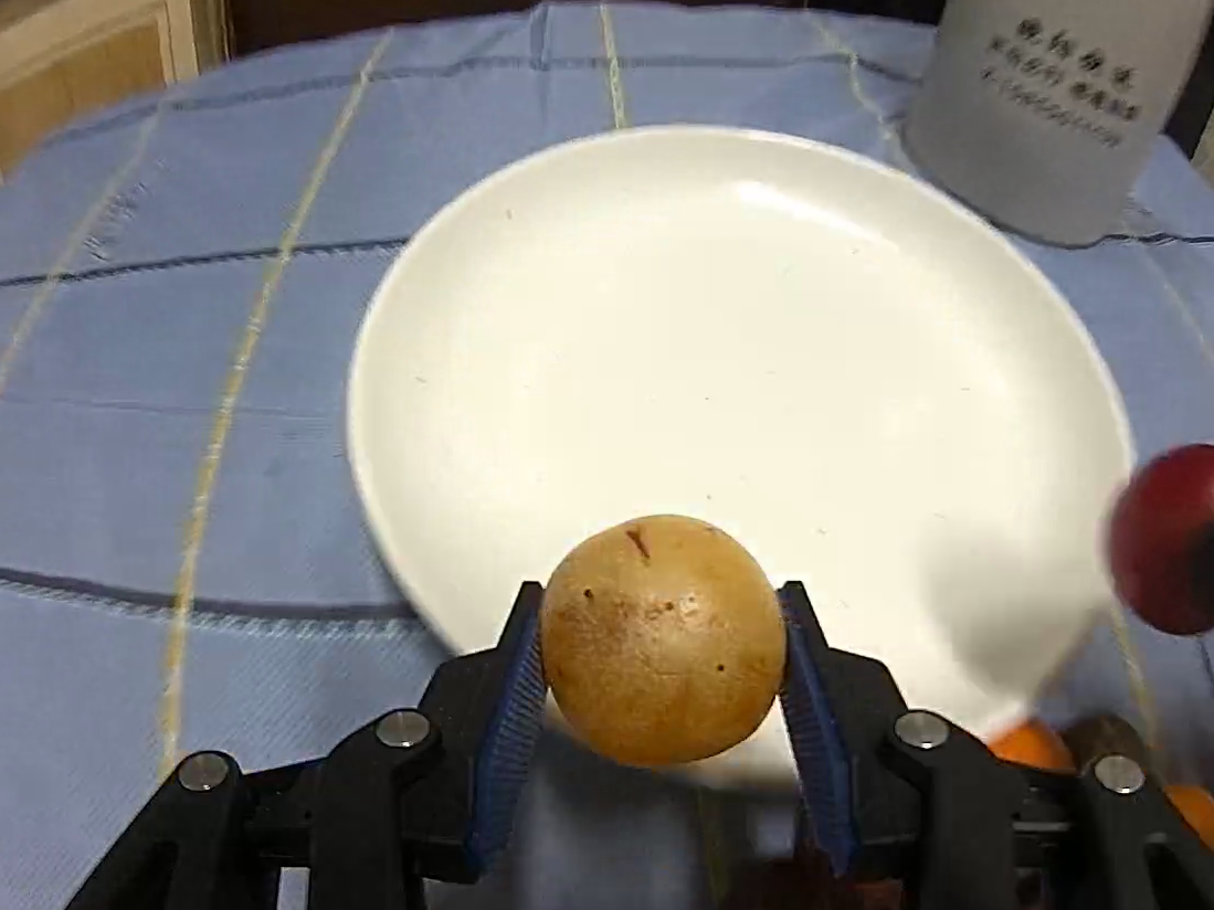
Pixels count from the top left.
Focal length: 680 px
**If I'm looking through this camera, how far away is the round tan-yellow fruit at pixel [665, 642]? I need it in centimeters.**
9.5 centimeters or so.

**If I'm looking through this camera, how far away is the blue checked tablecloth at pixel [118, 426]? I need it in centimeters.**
20.6 centimeters or so.

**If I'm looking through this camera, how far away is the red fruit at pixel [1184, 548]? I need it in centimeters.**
9.9 centimeters or so.

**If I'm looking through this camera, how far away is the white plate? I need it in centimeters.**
25.0 centimeters or so.

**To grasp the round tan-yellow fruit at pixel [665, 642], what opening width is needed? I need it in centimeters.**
Looks like 3.8 centimeters.

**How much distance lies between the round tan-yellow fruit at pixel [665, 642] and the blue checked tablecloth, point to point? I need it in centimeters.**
That's roughly 24.3 centimeters.

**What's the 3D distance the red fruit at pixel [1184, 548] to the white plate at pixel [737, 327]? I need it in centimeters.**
roughly 17.7 centimeters

